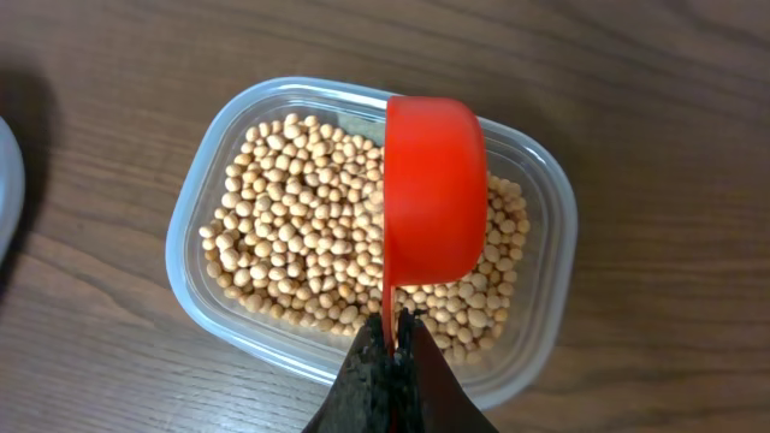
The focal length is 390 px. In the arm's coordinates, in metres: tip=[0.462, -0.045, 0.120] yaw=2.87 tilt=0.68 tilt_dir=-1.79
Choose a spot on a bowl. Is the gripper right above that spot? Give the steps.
Bowl: at (308, 350)
Where the gripper would land: (390, 334)
Offset right in the image ≈ -0.032 m
Offset up in the image ≈ -0.004 m
Image right, in the arm's axes = (cos(yaw), sin(yaw)) = (cos(2.87), sin(2.87)) = (-0.963, 0.268)
Image up, in the arm's axes = (-sin(yaw), cos(yaw)) = (-0.268, -0.963)
Move = offset right × image right + offset up × image up = -0.032 × (-0.963, 0.268) + (-0.004) × (-0.268, -0.963) = (0.032, -0.005) m
Goal = tip + move = (0.462, -0.045) + (0.032, -0.005) = (0.494, -0.050) m
Length of the move = √(0.032² + (-0.005)²) = 0.032 m
Lined up (within 0.02 m)? 0.032 ≥ 0.02, so no
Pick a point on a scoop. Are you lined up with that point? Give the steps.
Scoop: at (434, 184)
Where the gripper would land: (390, 334)
Offset right in the image ≈ 0.013 m
Offset up in the image ≈ 0.042 m
Image right, in the arm's axes = (cos(yaw), sin(yaw)) = (cos(2.87), sin(2.87)) = (-0.963, 0.268)
Image up, in the arm's axes = (-sin(yaw), cos(yaw)) = (-0.268, -0.963)
Move = offset right × image right + offset up × image up = 0.013 × (-0.963, 0.268) + 0.042 × (-0.268, -0.963) = (-0.024, -0.037) m
Goal = tip + move = (0.462, -0.045) + (-0.024, -0.037) = (0.438, -0.082) m
Length of the move = √((-0.024)² + (-0.037)²) = 0.044 m
Lined up (within 0.02 m)? 0.044 ≥ 0.02, so no
